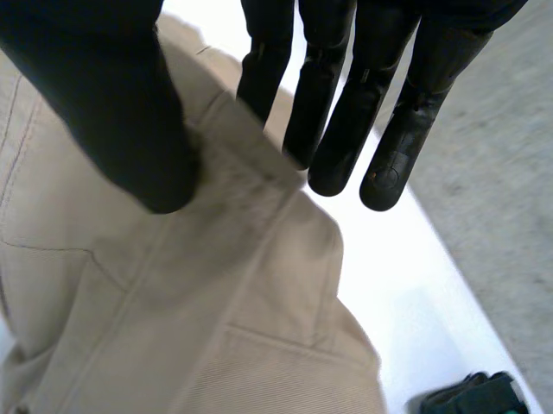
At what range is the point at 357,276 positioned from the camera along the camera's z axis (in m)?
0.42

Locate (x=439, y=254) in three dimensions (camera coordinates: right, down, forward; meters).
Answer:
(0.305, 0.093, 0.623)

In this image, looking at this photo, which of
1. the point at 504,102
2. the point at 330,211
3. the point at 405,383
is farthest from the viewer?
the point at 504,102

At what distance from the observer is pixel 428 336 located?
17.95 inches

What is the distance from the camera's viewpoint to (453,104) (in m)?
0.62

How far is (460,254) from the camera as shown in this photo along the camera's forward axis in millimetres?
643

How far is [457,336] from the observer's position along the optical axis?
510 mm

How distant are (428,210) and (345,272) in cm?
35.4

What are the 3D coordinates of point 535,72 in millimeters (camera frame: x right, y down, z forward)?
(417, -211, 537)

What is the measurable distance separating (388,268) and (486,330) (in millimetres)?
279

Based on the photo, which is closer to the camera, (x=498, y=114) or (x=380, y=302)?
(x=380, y=302)

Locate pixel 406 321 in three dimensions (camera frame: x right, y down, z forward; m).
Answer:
(0.172, 0.152, 0.439)

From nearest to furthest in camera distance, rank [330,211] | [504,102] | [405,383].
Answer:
[405,383]
[330,211]
[504,102]

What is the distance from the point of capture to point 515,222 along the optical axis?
579 mm

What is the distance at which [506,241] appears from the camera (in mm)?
591

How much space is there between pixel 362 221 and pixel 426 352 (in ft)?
0.62

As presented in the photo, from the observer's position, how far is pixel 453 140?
2.061ft

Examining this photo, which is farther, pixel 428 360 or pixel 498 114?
pixel 498 114

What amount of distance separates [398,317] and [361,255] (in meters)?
0.09

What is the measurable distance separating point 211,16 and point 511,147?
0.53m

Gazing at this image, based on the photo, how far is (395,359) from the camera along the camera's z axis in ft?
1.27

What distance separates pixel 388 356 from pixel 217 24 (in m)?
0.51

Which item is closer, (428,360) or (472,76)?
(428,360)
